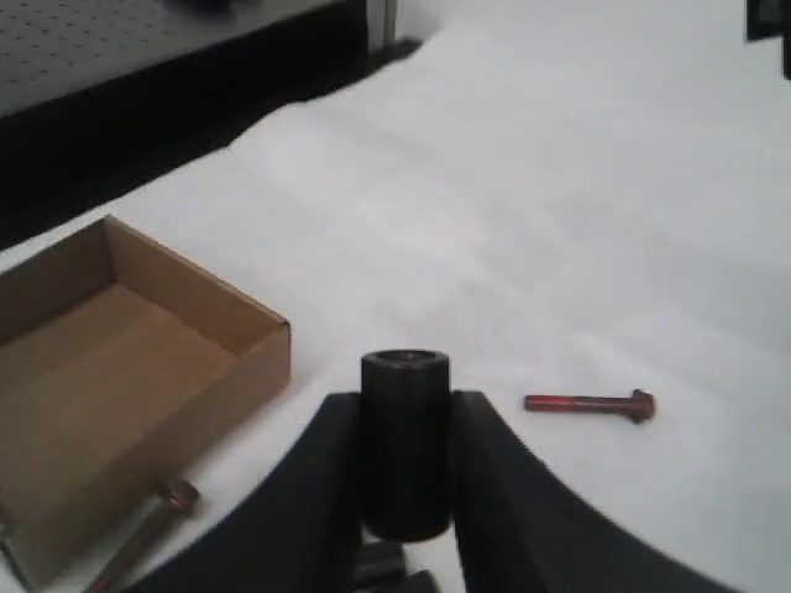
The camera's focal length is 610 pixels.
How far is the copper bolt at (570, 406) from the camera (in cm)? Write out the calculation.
True size ≈ 7.9 cm
Edges: (524, 406), (655, 406)
Size in the image = 655 − 524 = 131 px
Depth = focal length × true size / size in the image = 610 × 7.9 / 131 = 36.8 cm
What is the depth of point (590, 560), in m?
0.064
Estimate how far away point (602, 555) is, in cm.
6.5
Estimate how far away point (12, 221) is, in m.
0.425
